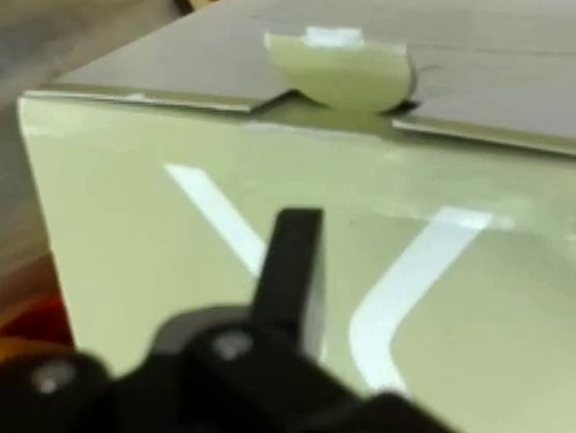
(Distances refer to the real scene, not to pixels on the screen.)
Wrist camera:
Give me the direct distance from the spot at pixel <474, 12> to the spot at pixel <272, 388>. 16.9 cm
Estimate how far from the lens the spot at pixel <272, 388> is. 10.8 cm
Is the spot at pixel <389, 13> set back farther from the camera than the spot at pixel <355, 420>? yes
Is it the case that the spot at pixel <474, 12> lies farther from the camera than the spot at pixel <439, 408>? yes
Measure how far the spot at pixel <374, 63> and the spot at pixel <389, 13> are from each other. 7.4 cm
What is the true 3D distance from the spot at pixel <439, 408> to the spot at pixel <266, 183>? 6.0 cm
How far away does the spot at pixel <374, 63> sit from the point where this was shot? 19.1 cm
